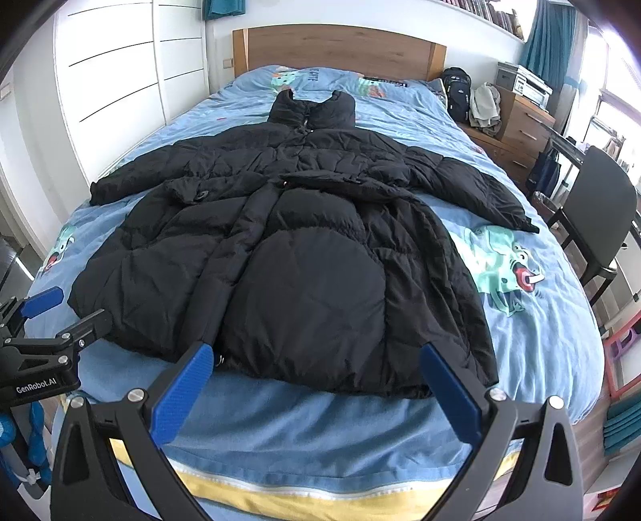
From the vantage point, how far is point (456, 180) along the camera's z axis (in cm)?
42.4

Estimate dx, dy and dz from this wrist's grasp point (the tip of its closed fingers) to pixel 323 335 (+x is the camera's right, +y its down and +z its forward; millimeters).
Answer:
(5, 21, 86)

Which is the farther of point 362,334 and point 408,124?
point 408,124

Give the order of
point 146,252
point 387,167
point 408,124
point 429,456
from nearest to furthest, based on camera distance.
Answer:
1. point 429,456
2. point 146,252
3. point 387,167
4. point 408,124

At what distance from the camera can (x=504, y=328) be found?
28.1 centimetres

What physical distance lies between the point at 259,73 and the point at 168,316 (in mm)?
1651

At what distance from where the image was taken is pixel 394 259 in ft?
0.931

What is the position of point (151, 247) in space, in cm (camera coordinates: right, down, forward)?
(-23.0, -3.1, 28.8)

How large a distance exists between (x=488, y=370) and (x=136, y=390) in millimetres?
288

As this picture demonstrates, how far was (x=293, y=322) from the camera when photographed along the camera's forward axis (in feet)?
0.720

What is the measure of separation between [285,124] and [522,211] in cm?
65.3

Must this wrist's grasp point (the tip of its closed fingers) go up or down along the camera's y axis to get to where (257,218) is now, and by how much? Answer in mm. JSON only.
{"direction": "up", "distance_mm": 105}

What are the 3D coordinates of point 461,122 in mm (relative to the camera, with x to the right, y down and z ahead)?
(1031, -1053, 1300)

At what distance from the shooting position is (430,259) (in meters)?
0.296

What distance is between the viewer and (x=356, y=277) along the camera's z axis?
25.6 centimetres

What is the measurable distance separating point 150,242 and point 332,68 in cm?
173.1

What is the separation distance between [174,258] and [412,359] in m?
0.287

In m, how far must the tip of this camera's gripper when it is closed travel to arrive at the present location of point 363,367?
0.099

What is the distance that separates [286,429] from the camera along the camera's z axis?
0.681 feet

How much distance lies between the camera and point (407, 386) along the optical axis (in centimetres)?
20.1

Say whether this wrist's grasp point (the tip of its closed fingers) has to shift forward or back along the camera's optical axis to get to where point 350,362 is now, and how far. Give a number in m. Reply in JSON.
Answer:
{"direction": "forward", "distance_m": 0.074}

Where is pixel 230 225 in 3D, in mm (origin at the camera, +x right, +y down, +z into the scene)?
(-120, -63, 325)

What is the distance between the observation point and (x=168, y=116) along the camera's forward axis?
1.110m

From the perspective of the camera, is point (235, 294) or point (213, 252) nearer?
point (235, 294)

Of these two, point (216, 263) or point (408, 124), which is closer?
point (216, 263)

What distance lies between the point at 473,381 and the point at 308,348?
0.152 meters

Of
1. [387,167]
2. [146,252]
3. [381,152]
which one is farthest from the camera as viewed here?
[381,152]
